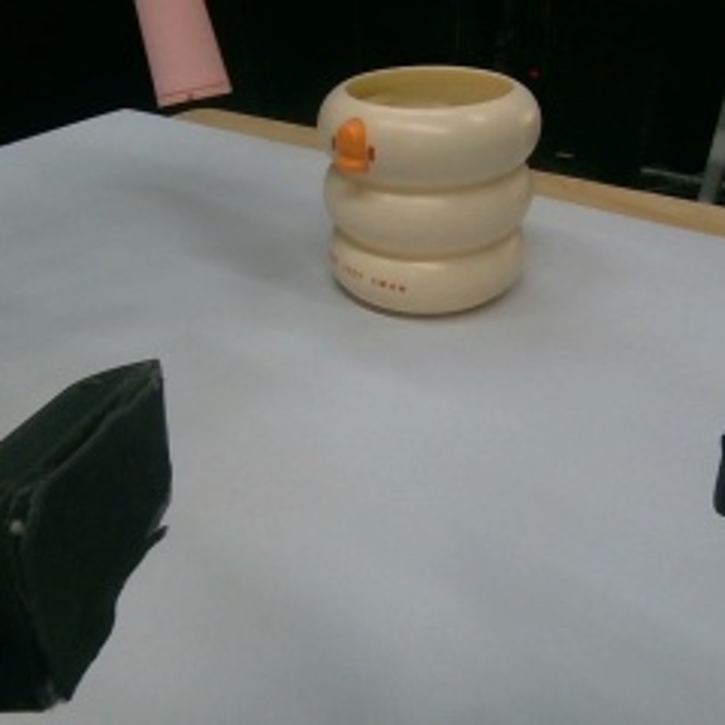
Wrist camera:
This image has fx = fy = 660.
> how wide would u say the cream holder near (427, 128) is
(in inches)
about 3.8 inches
